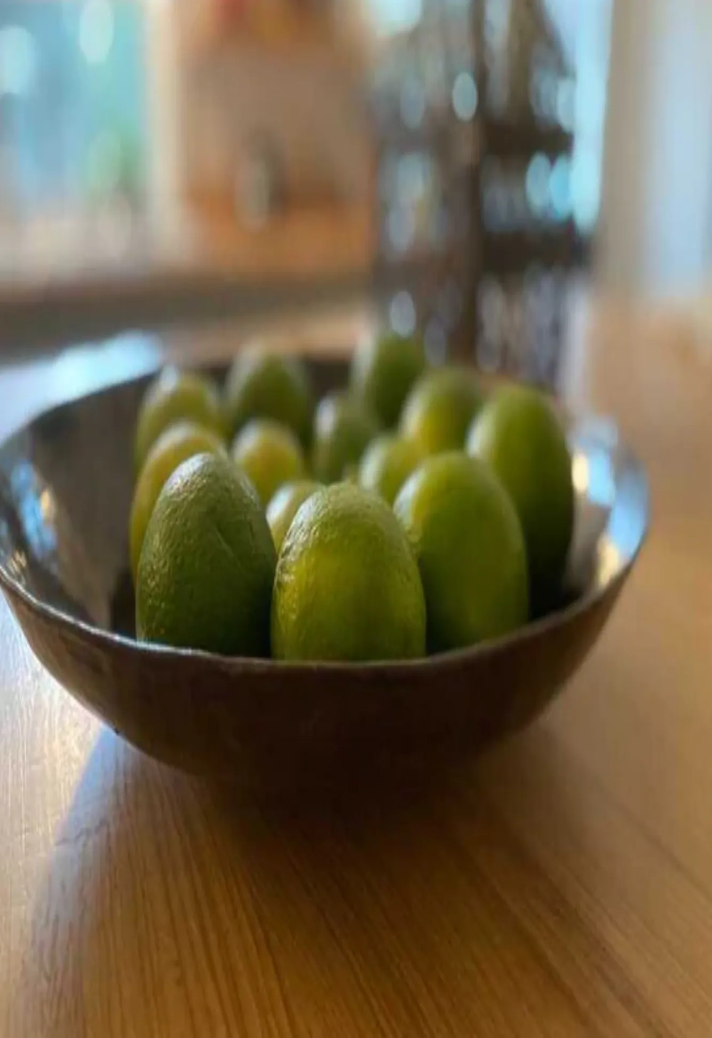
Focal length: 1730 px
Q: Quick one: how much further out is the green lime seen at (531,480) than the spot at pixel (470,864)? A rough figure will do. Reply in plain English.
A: Behind the spot at pixel (470,864), at a greater camera distance, sits the green lime seen at (531,480), by 74 mm.
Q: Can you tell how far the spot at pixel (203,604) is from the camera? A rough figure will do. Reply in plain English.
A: The distance between the lens and the spot at pixel (203,604) is 442 mm.
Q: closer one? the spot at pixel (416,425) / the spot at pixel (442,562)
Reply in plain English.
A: When the spot at pixel (416,425) and the spot at pixel (442,562) are compared by distance to the camera, the closer is the spot at pixel (442,562).
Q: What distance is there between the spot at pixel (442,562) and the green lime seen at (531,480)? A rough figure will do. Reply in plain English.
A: The 3D distance between the spot at pixel (442,562) and the green lime seen at (531,480) comes to 75 mm.
